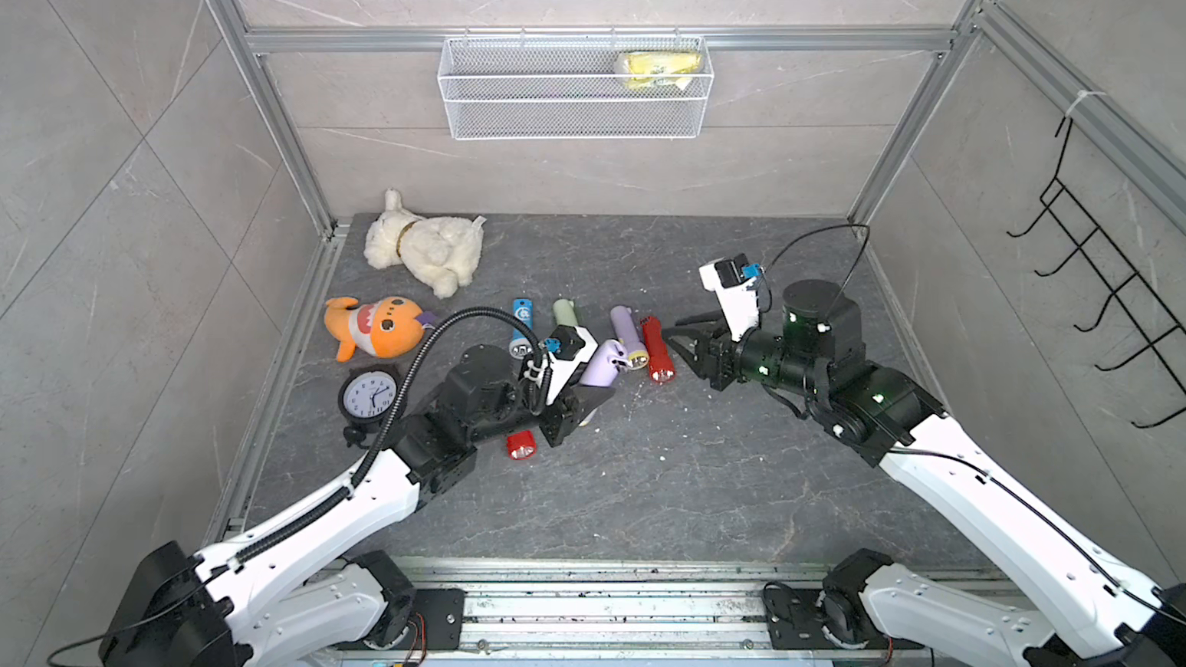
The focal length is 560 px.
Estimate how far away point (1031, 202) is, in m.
0.827
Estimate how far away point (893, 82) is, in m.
1.014
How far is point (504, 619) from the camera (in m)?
0.764
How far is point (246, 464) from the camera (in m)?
0.940
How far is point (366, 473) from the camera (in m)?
0.530
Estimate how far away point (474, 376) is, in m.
0.565
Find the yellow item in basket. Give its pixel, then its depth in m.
(639, 70), 0.871 m
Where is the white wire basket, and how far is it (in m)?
(615, 86), 0.915 m
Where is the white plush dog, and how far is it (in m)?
(443, 254), 1.037 m
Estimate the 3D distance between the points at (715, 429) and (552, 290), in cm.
40.0
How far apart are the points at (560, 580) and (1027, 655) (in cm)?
53.4
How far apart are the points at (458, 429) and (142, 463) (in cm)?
48.4
